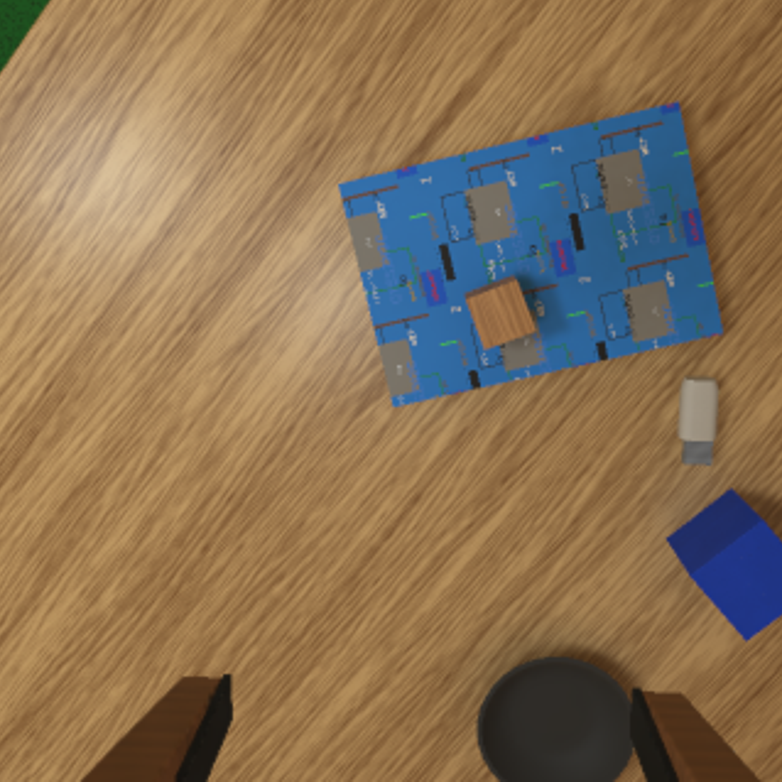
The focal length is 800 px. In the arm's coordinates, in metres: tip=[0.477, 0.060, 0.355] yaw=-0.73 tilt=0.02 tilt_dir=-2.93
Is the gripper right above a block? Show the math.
Block: at (498, 312)
Spot straight below the gripper: (444, 350)
Offset right in the picture: about 0.027 m
Offset up in the picture: about 0.025 m
Picture right, in the arm's axes = (cos(yaw), sin(yaw)) = (cos(-0.73), sin(-0.73)) = (0.745, -0.667)
Picture up, in the arm's axes = (-sin(yaw), cos(yaw)) = (0.667, 0.745)
Move = offset right * picture right + offset up * picture up = 0.027 * (0.745, -0.667) + 0.025 * (0.667, 0.745) = (0.037, 0.001) m
Target = tip + move = (0.477, 0.060) + (0.037, 0.001) = (0.514, 0.061) m
Length of the move = sqrt(0.037^2 + 0.001^2) = 0.037 m
Lined up (within 0.02 m)? 0.037 >= 0.02, so no
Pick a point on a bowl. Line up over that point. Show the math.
Bowl: at (555, 724)
Spot straight below the gripper: (444, 350)
Offset right in the picture: about 0.072 m
Offset up in the picture: about -0.226 m
Picture right, in the arm's axes = (cos(yaw), sin(yaw)) = (cos(-0.73), sin(-0.73)) = (0.745, -0.667)
Picture up, in the arm's axes = (-sin(yaw), cos(yaw)) = (0.667, 0.745)
Move = offset right * picture right + offset up * picture up = 0.072 * (0.745, -0.667) + (-0.226) * (0.667, 0.745) = (-0.097, -0.216) m
Target = tip + move = (0.477, 0.060) + (-0.097, -0.216) = (0.380, -0.156) m
Length of the move = sqrt((-0.097)^2 + (-0.216)^2) = 0.237 m
Already lined up (within 0.02 m)? 0.237 >= 0.02, so no
